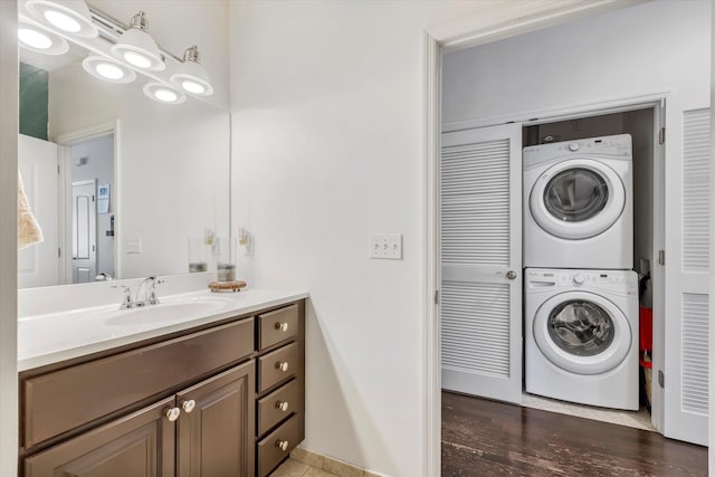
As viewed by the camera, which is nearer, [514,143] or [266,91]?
[266,91]

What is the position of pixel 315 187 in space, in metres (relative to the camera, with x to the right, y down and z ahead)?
(-0.21, -0.26, 1.71)

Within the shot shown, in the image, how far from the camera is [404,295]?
151 centimetres

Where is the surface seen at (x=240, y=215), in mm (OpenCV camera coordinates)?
(-657, -132, 1929)

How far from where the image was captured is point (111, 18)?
1440 millimetres

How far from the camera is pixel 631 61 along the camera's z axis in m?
2.12

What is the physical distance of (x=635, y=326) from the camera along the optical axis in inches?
88.7

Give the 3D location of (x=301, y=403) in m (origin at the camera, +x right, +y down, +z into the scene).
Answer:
(-0.28, 0.82, 1.71)

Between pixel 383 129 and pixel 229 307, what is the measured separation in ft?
3.32

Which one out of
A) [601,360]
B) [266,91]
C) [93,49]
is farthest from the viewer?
[601,360]

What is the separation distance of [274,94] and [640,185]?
9.03 feet

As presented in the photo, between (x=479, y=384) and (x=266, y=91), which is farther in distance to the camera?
(x=479, y=384)

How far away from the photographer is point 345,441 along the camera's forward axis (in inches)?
64.2

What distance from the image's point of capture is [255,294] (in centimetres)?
168

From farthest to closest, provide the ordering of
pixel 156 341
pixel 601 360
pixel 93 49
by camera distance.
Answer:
pixel 601 360
pixel 93 49
pixel 156 341

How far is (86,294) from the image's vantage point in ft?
4.57

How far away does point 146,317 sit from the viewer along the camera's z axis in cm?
142

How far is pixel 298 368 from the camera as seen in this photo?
5.53 feet

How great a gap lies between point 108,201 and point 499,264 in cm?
233

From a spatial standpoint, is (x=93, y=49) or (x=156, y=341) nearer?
(x=156, y=341)

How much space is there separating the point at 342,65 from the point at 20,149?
1.32 metres

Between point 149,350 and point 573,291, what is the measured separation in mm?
2530

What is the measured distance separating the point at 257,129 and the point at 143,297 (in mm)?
1028
